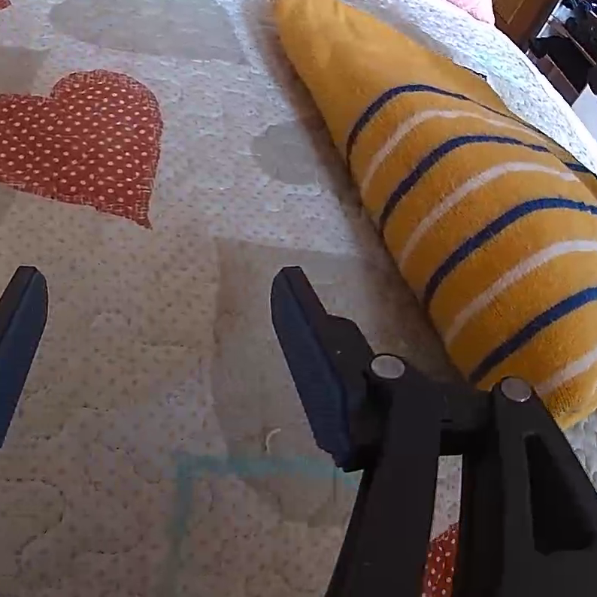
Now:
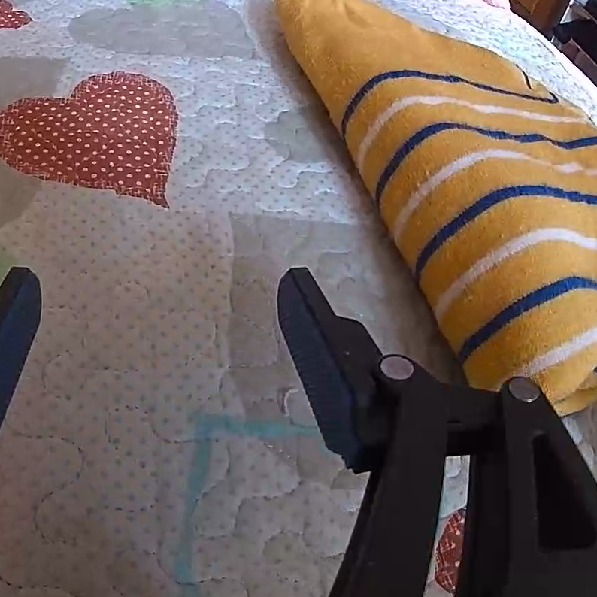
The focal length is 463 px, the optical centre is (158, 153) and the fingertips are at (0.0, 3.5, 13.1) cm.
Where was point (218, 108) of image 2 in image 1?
[204, 118]
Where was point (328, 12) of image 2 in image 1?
[330, 20]
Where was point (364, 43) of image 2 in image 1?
[369, 55]
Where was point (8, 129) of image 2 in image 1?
out of view
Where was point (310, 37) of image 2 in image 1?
[317, 45]
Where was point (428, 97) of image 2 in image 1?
[446, 111]
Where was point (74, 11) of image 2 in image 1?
out of view
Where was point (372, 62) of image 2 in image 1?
[381, 74]
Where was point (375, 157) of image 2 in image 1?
[387, 174]
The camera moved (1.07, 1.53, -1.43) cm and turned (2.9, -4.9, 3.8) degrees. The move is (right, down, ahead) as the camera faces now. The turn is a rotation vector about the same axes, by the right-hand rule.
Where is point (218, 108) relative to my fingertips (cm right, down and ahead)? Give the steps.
Same point in image 1: (204, 118)
Lens distortion: small
With the camera's turn undone = (204, 118) rotated by (-2.9, 4.9, -3.8) degrees = (243, 137)
Shift in y = 137 − 108 = 29 px
Pixels from centre = 137 − 153 = -16 px
Depth = (focal length × move down − pixels from centre × move ahead) / shift = (463 × 1.53 − (-16) × (-1.43)) / 29 = (708.39 − 22.88) / 29 = 685.51 / 29 = 23.6 cm
Right of the camera = (x − centre x) × depth / focal length = (218 − 158) × 23.6 / 463 = 3.1 cm
Down from the camera = (y − centre y) × depth / focal length = (108 − 153) × 23.6 / 463 = -2.3 cm
From the fingertips = (right, down, depth) − fingertips = (3.1, -2.3, 23.6) − (0.0, 3.5, 13.1) = (3.1, -5.8, 10.5) cm
Between the fingers? no
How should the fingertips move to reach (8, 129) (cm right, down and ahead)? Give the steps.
Same point in image 1: out of view, so can't triangulate
Depth by eye ≈ 21.2 cm
Right of the camera ≈ -7.2 cm
Down from the camera ≈ -1.1 cm
From the fingertips = (right, down, depth) − fingertips = (-7.2, -1.1, 21.2) − (0.0, 3.5, 13.1) = (-7.2, -4.6, 8.1) cm
Between the fingers? no
